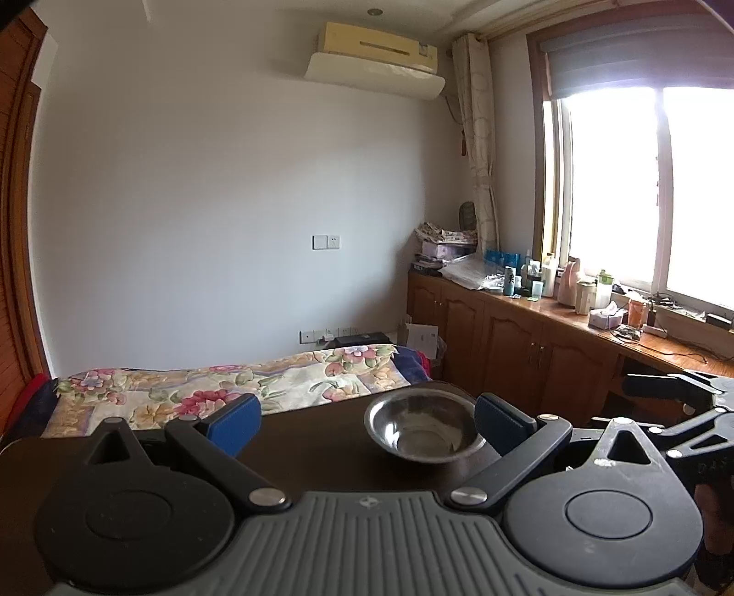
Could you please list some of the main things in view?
Table, bowl, floral fabric, cabinets, window, curtain, air conditioner, robot grippers

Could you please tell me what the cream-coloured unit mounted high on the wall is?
An air conditioner

Between the steel bowl seen at (425,427) and the dark table seen at (312,440), what's the distance (centimeters)?
13 cm

When you look at this photo, can you tell me which of the two, the spot at (504,323) or the steel bowl seen at (425,427), is positioned farther away from the camera that took it?
the spot at (504,323)

Tell me the distance between the camera and the dark table seen at (312,440). (in centimeters)
36 cm

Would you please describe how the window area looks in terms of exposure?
The window is overexposed, with bright daylight washing out the view outside.

